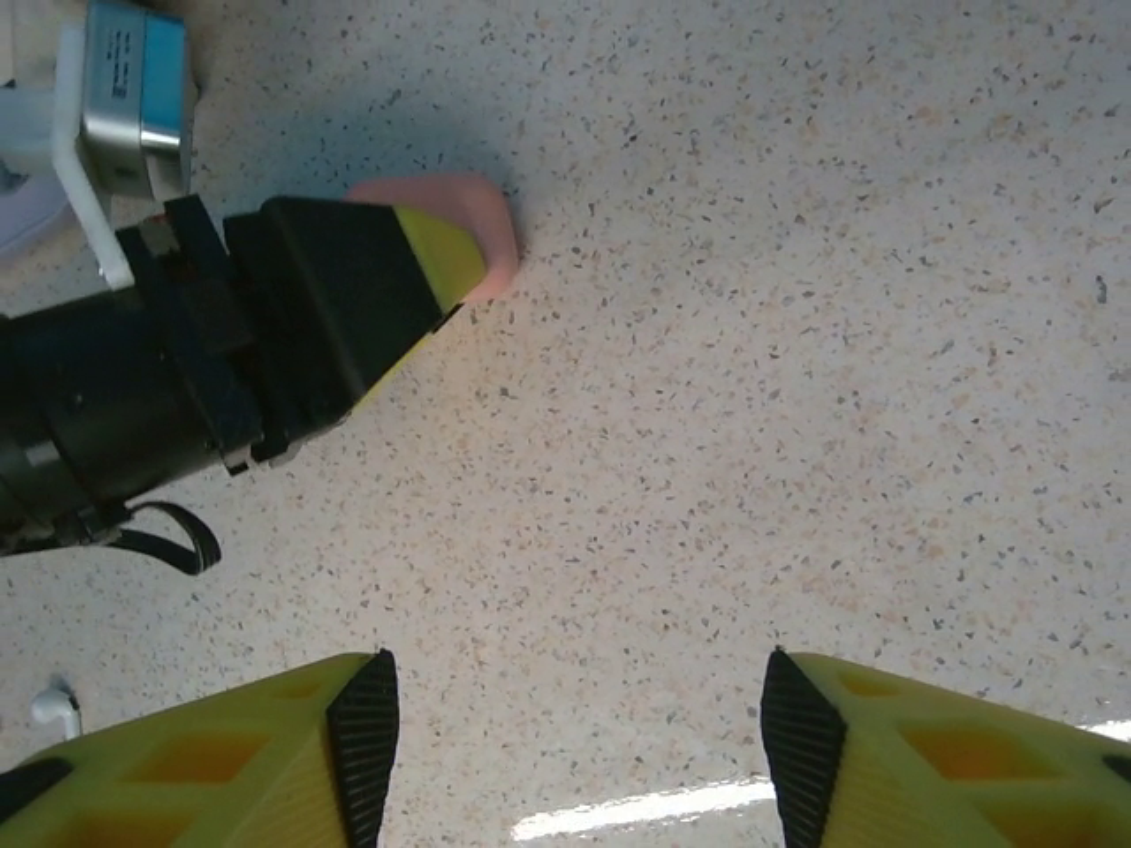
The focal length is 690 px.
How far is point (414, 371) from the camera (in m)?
0.278
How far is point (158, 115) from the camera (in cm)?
18.4
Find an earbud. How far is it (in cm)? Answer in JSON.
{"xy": [53, 705], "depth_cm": 35.7}
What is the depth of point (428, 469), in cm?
27.7
